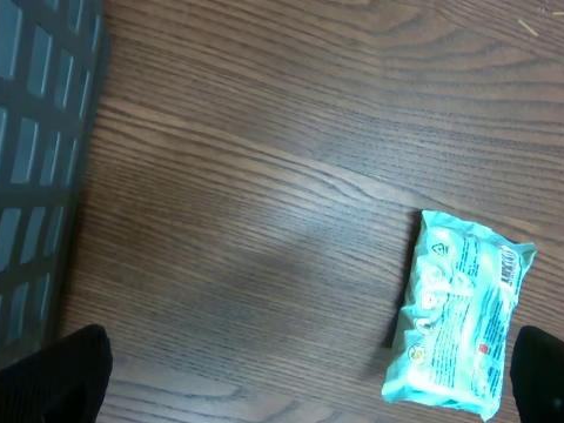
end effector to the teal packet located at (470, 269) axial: 138 millimetres.
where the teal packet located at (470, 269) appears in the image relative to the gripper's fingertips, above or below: Above.
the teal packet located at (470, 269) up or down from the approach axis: Down.
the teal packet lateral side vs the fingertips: Right.
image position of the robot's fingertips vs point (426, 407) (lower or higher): Higher.
